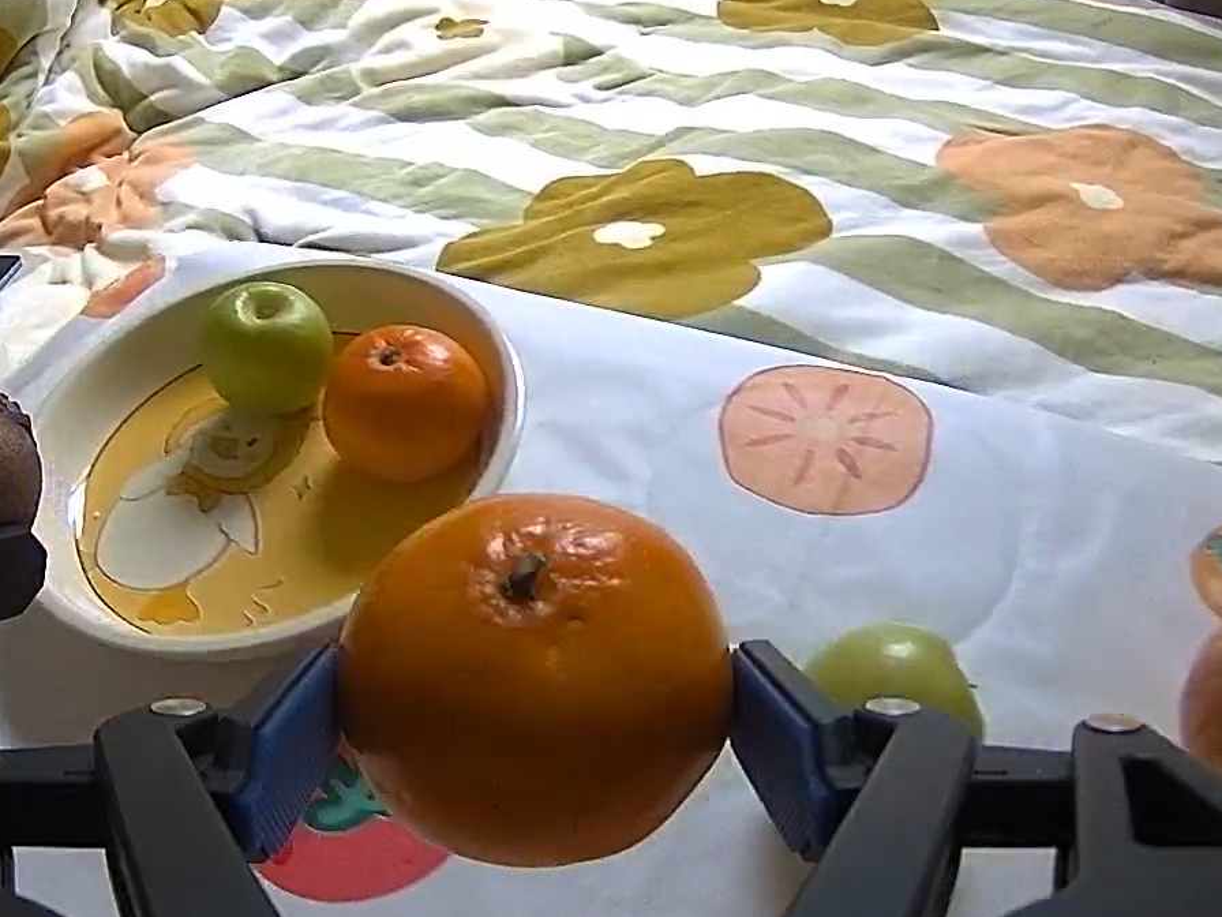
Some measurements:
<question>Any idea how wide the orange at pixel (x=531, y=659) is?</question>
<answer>about 5 centimeters</answer>
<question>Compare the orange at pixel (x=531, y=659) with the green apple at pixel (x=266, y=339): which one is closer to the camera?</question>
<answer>the orange</answer>
